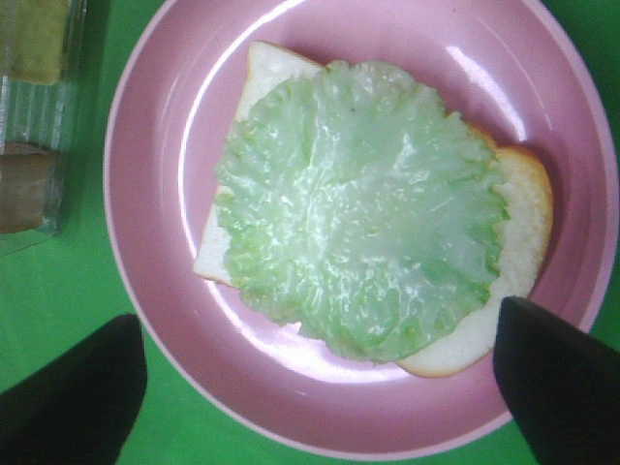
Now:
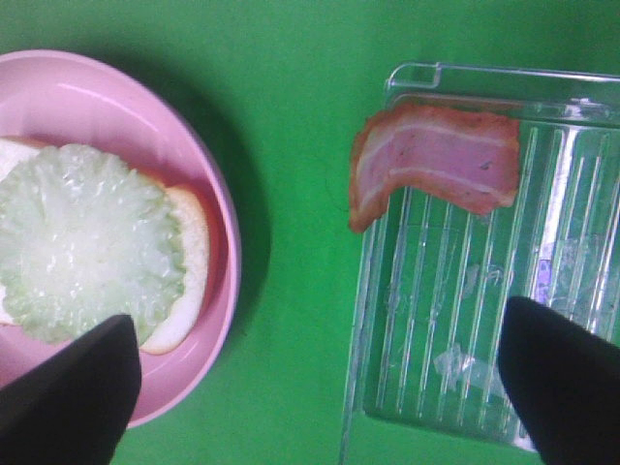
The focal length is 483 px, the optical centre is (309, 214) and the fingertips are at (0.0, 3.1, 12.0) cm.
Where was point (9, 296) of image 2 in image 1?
[233, 250]
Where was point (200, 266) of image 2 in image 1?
[523, 273]
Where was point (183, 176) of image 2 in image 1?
[509, 138]
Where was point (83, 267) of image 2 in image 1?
[345, 235]
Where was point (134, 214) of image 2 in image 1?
[442, 177]
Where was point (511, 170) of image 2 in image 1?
out of view
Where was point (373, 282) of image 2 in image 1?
out of view
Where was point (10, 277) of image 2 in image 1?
[240, 226]
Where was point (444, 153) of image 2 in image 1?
out of view
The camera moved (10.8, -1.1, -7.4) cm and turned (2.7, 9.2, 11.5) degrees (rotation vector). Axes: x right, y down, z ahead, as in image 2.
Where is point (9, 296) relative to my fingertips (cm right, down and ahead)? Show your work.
Match in image 1: (233, 250)
Lens distortion: small
With the camera's turn undone = (233, 250) rotated by (-2.7, -9.2, -11.5) degrees = (162, 298)
Parallax in x = 162 - 9 = 153 px
Pixels from centre = 162 - 309 = -147 px
Depth = (focal length * move right - pixels from centre * move ahead) / parallax = (483 * 10.8 - (-147) * (-7.4)) / 153 = (5216.4 - 1087.8) / 153 = 4128.6 / 153 = 27.0 cm
Right of the camera ~ -16.6 cm
Down from the camera ~ 4.5 cm
Offset = (right, down, depth) - fingertips = (-16.6, 4.5, 27.0) - (0.0, 3.1, 12.0) = (-16.6, 1.4, 15.0) cm
Between the fingers? no
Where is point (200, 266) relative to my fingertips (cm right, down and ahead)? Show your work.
Match in image 1: (523, 273)
Lens distortion: small
With the camera's turn undone = (523, 273) rotated by (-2.7, -9.2, -11.5) degrees = (446, 258)
Parallax in x = 446 - 200 = 246 px
Pixels from centre = 446 - 309 = 137 px
Depth = (focal length * move right - pixels from centre * move ahead) / parallax = (483 * 10.8 - 137 * (-7.4)) / 246 = (5216.4 - (-1013.8)) / 246 = 6230.2 / 246 = 25.3 cm
Right of the camera = (x - centre x) * depth / focal length = (200 - 309) * 25.3 / 483 = -5.7 cm
Down from the camera = (y - centre y) * depth / focal length = (266 - 214) * 25.3 / 483 = 2.7 cm
Offset = (right, down, depth) - fingertips = (-5.7, 2.7, 25.3) - (0.0, 3.1, 12.0) = (-5.7, -0.4, 13.3) cm
Between the fingers? no
